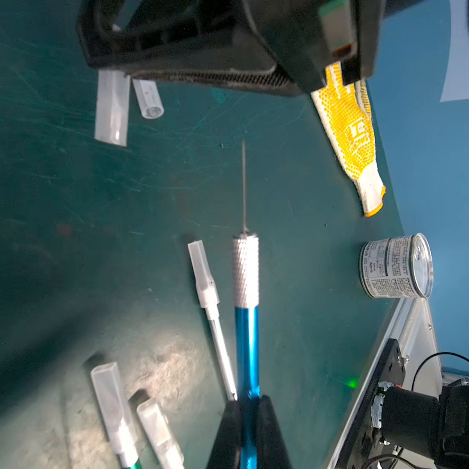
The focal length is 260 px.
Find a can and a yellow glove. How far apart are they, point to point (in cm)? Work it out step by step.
Can: at (395, 259), depth ≈ 30.7 cm
Yellow glove: at (343, 104), depth ≈ 30.5 cm
Difference in the image plane ≈ 17.9 cm
Depth difference = 30.7 - 30.5 = 0.2 cm
Distance = √(difference in the image plane² + depth difference²) = √(17.9² + 0.2²) = 17.9 cm
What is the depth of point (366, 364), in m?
0.332
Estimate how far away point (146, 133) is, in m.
0.151
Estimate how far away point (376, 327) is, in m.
0.356
